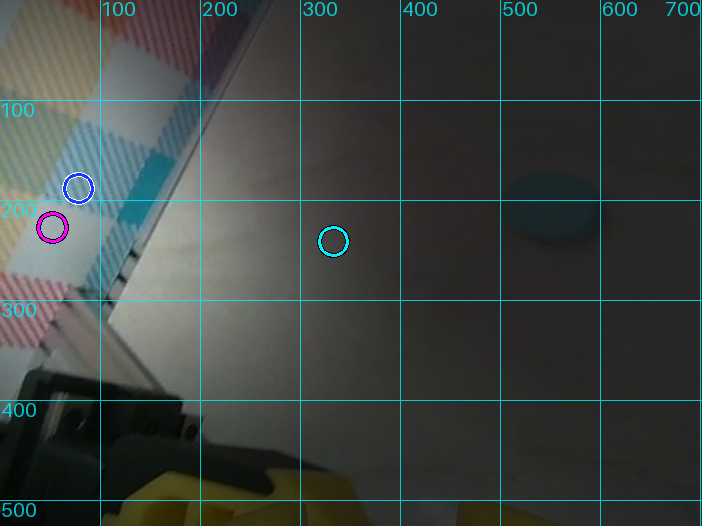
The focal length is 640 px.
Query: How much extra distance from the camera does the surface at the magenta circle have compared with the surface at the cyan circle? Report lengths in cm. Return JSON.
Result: {"value_cm": 14.6}
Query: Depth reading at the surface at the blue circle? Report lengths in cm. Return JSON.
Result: {"value_cm": 66.3}
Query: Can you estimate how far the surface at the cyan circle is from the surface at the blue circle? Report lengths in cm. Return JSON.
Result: {"value_cm": 30.7}
